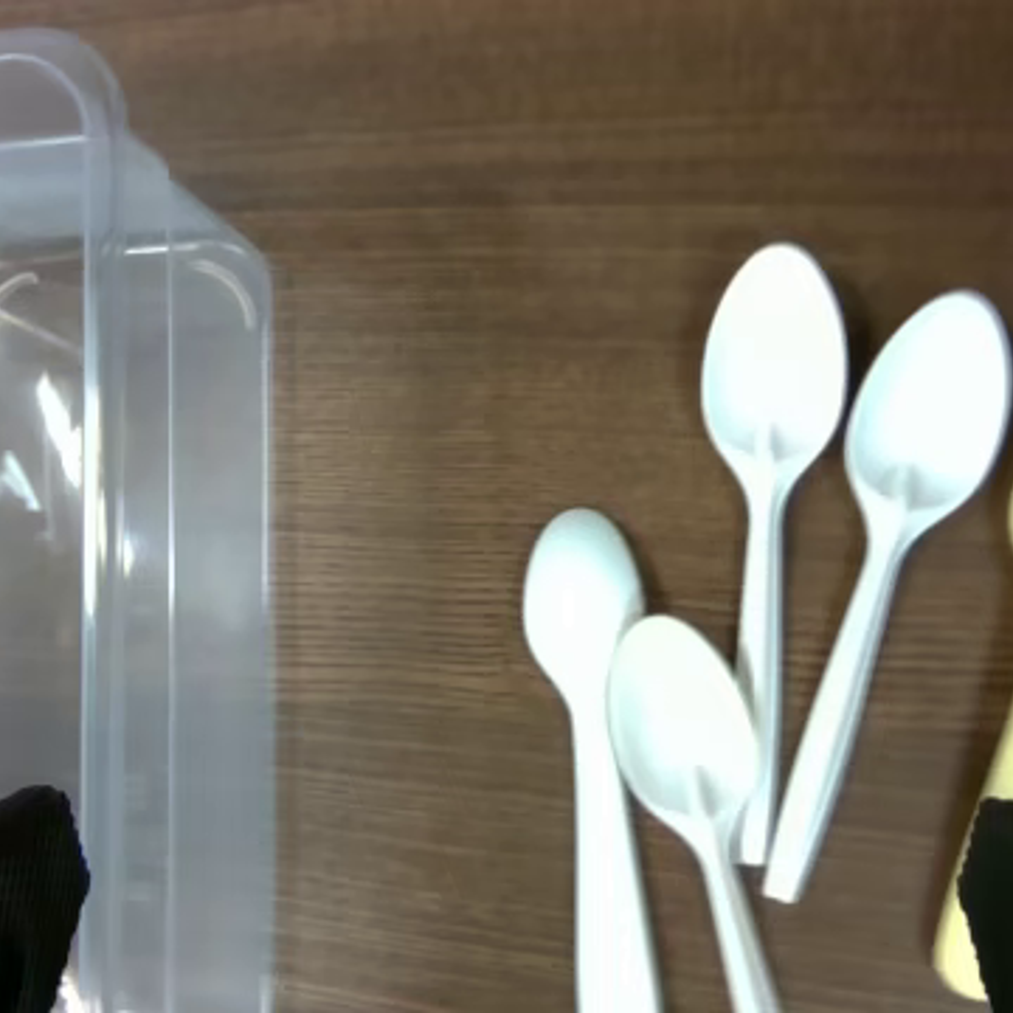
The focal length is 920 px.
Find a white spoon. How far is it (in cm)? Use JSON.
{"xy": [932, 403], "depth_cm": 24.2}
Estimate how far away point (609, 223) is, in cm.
26.9
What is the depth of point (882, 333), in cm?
25.5
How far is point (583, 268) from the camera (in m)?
0.270
